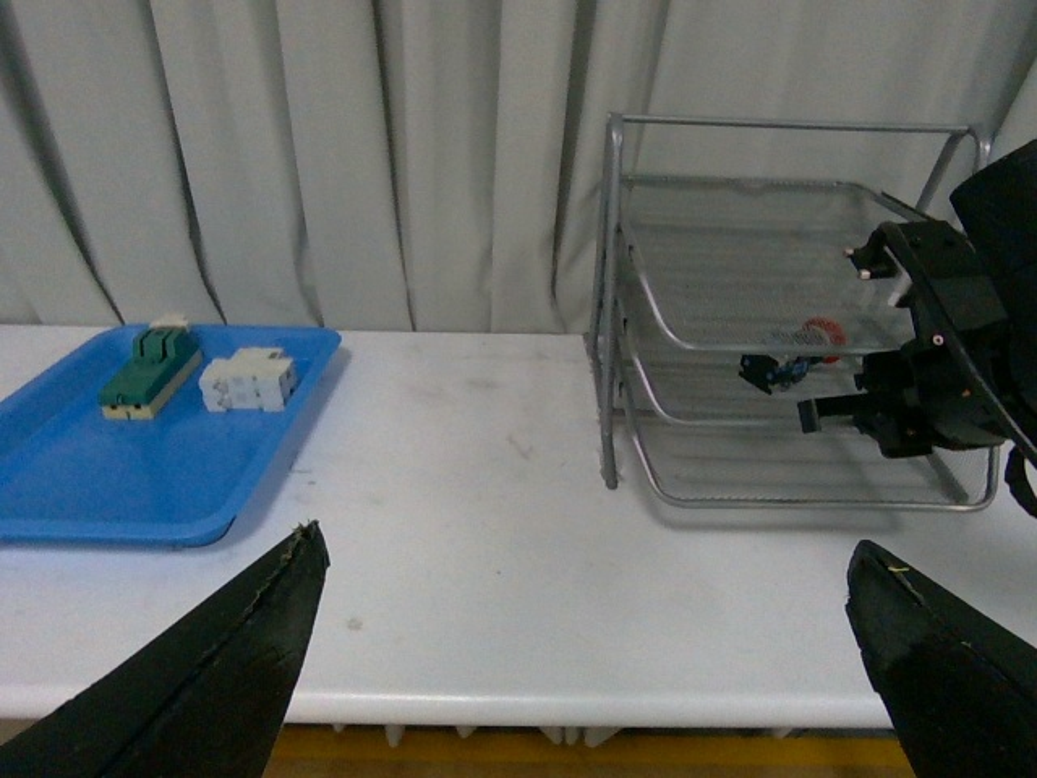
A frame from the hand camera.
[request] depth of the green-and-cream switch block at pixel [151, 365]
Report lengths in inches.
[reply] 24.7 in
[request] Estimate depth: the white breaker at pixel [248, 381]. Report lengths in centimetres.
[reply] 60.0 cm
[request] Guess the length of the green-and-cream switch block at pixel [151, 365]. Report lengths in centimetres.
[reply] 11.8 cm
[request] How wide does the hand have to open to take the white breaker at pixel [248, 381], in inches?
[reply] 3.4 in
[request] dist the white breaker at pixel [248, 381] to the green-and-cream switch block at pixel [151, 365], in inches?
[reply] 4.4 in
